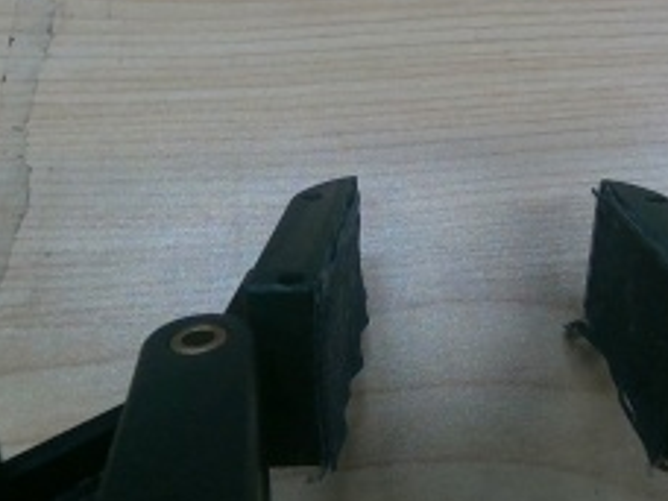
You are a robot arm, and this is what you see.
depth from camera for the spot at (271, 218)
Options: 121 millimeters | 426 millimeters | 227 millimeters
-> 121 millimeters
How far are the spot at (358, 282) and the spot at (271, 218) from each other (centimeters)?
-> 2.7 centimeters
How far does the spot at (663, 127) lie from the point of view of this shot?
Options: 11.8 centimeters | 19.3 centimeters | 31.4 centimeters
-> 11.8 centimeters
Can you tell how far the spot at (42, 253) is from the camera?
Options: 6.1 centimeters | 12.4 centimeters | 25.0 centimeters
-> 12.4 centimeters
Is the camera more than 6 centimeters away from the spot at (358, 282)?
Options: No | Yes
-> Yes
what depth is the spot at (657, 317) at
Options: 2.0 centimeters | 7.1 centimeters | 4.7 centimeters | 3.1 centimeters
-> 7.1 centimeters
